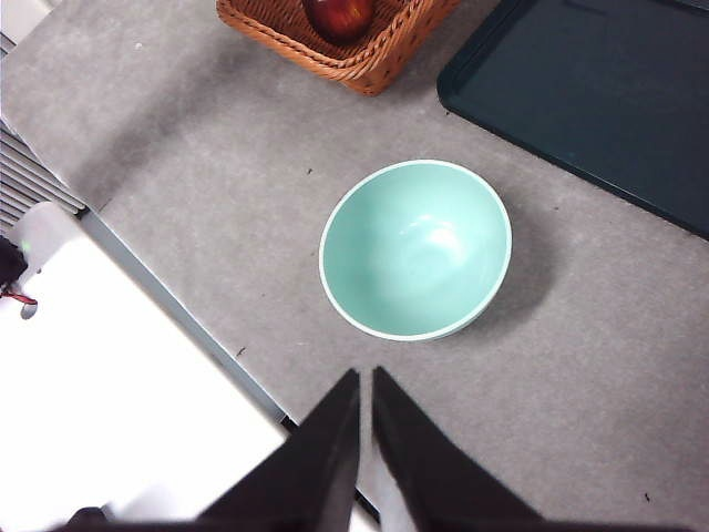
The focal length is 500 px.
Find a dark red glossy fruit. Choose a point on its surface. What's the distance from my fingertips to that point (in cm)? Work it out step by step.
Where the fingertips would meet: at (367, 384), depth ≈ 12.3 cm
Dark red glossy fruit: at (338, 17), depth ≈ 42.1 cm
Forward = object depth - fingertip depth = 42.1 - 12.3 = 29.8 cm
Right of the fingertips ≈ -2.2 cm
Down from the fingertips ≈ -23.7 cm
Straight-line distance = sqrt(forward^2 + right^2 + down^2) = sqrt(29.8^2 + (-2.2)^2 + (-23.7)^2) = 38.1 cm
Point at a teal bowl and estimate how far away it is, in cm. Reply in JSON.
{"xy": [415, 249], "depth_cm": 36.0}
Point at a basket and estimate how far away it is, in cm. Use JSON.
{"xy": [371, 61], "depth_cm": 36.6}
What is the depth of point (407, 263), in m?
0.359
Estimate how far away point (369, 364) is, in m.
0.345
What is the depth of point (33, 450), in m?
0.401
